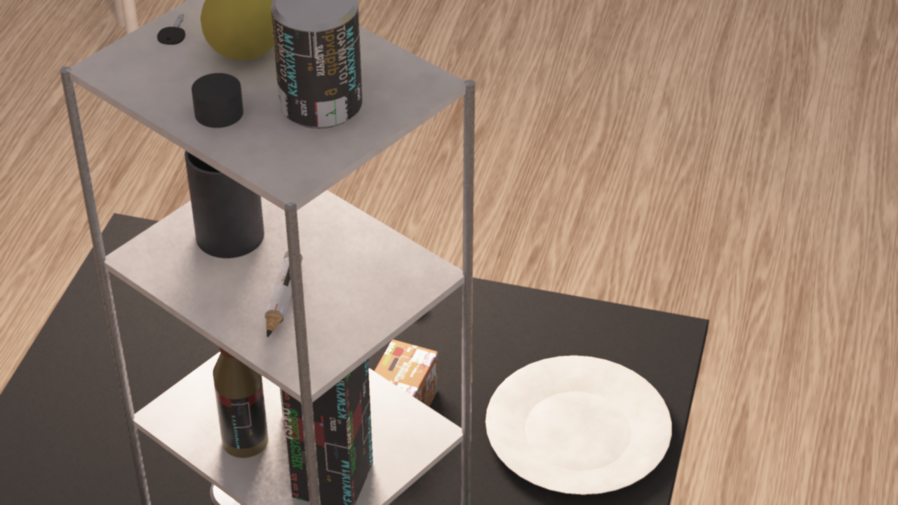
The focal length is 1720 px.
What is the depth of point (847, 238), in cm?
356.9
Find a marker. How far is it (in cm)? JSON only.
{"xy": [279, 297], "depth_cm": 165.7}
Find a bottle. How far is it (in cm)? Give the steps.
Position in the image: (240, 407)
Edges: (217, 404), (264, 398)
Apparent span = √((264 - 217)² + (404 - 398)²) = 47 px
Real span ≈ 4.9 cm
Depth = focal length × real span / apparent span = 1720 × 4.9 / 47 = 179.3 cm
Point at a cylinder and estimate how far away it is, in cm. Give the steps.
Position in the image: (217, 100)
Edges: (214, 73), (220, 127)
Apparent span = √((220 - 214)² + (127 - 73)²) = 54 px
Real span ≈ 5.0 cm
Depth = focal length × real span / apparent span = 1720 × 5.0 / 54 = 159.3 cm
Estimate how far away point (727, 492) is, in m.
3.063
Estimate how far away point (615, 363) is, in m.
2.256
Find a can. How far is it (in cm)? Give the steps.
Position in the image: (318, 60)
Edges: (276, 65), (360, 61)
Apparent span = √((360 - 276)² + (65 - 61)²) = 84 px
Real span ≈ 7.2 cm
Depth = focal length × real span / apparent span = 1720 × 7.2 / 84 = 147.4 cm
